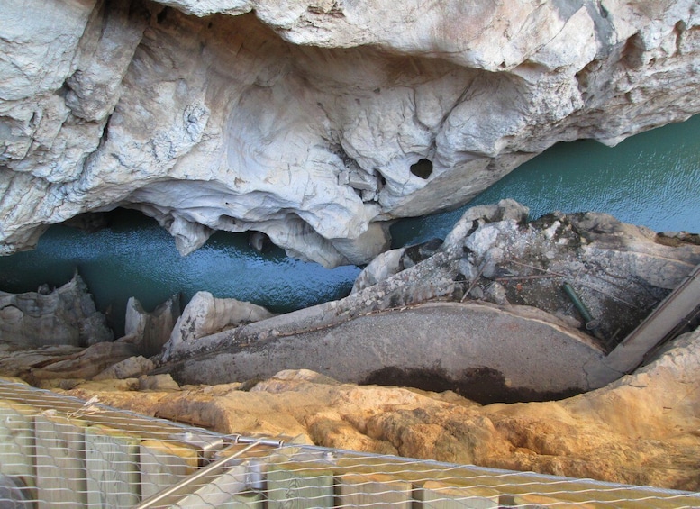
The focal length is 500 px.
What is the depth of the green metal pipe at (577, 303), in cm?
383.7
